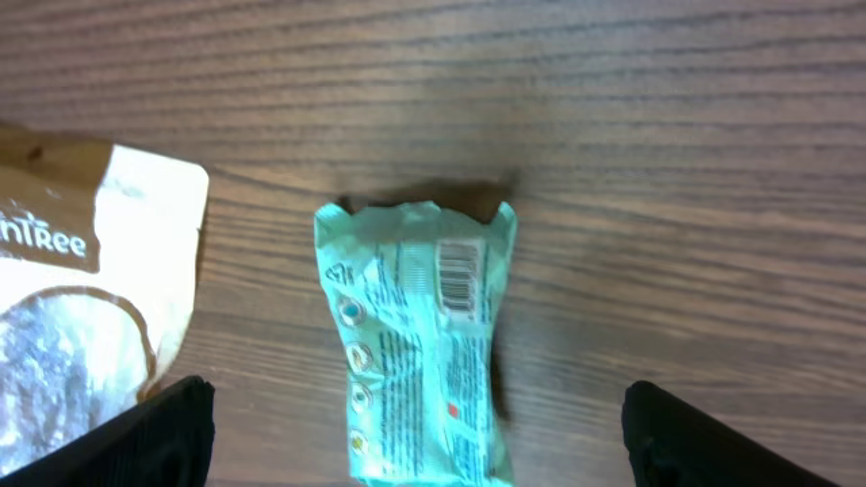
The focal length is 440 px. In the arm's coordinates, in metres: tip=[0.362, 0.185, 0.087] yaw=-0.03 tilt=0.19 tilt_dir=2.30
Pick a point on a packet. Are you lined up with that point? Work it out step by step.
Packet: pixel (421, 337)
Spot straight below the gripper: (453, 292)
Error right in the picture ≈ -0.012 m
Error up in the picture ≈ -0.022 m
Picture right, in the arm's axes = (cos(yaw), sin(yaw)) = (cos(-0.03), sin(-0.03)) = (1.000, -0.030)
Picture up, in the arm's axes = (-sin(yaw), cos(yaw)) = (0.030, 1.000)
Move = error right * picture right + error up * picture up = -0.012 * (1.000, -0.030) + (-0.022) * (0.030, 1.000) = (-0.013, -0.022) m
Target = tip + move = (0.362, 0.185) + (-0.013, -0.022) = (0.349, 0.163) m
Distance to move = sqrt((-0.013)^2 + (-0.022)^2) = 0.026 m
Lined up (within 0.02 m)? 0.026 >= 0.02, so no
